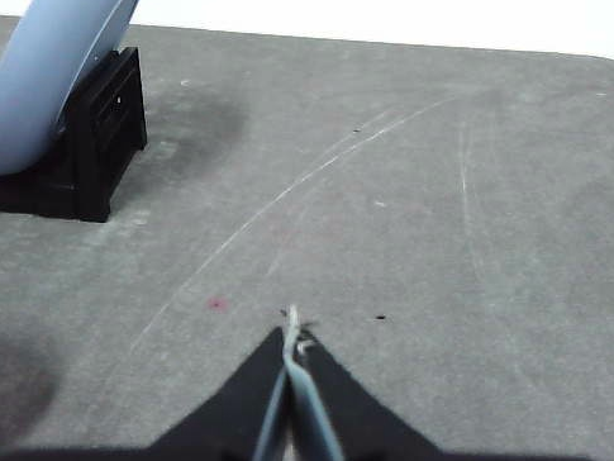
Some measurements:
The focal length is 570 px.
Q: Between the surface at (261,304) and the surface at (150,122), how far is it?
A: Approximately 25.4 centimetres
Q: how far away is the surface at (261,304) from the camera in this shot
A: Approximately 31.3 centimetres
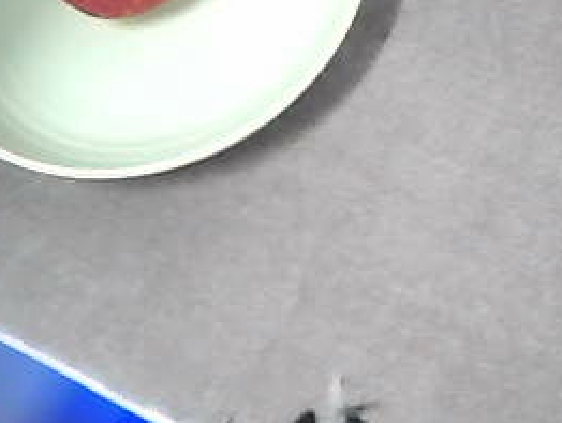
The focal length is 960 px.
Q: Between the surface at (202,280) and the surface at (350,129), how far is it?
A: Approximately 8.4 centimetres
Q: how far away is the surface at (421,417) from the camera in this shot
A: Approximately 34.0 centimetres
